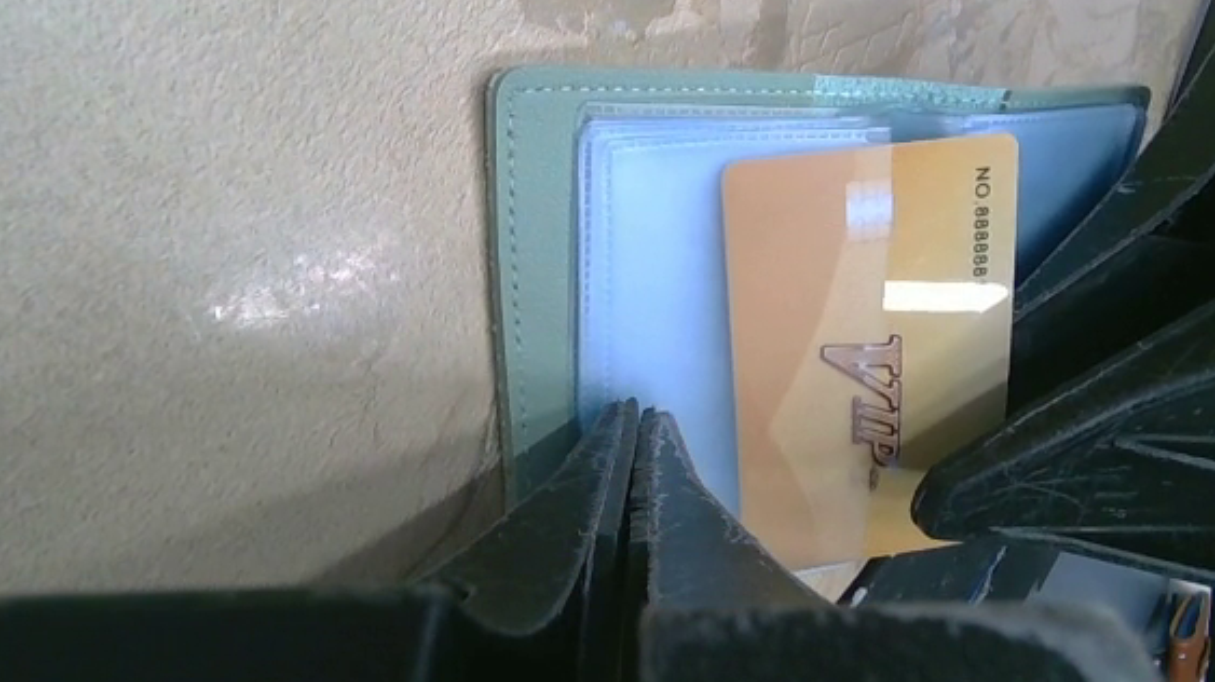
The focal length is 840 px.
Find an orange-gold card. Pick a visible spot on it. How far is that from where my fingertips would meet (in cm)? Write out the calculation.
Where the fingertips would meet: pixel (636, 426), depth: about 14.8 cm
Orange-gold card: pixel (872, 253), depth: about 14.2 cm
Ahead = object depth - fingertip depth = 14.2 - 14.8 = -0.6 cm
Right of the fingertips: about 4.0 cm
Down from the fingertips: about -3.0 cm
Distance = sqrt(ahead^2 + right^2 + down^2) = sqrt((-0.6)^2 + 4.0^2 + (-3.0)^2) = 5.0 cm
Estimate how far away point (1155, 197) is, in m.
0.164
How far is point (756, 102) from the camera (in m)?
0.142
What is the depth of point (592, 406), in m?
0.142
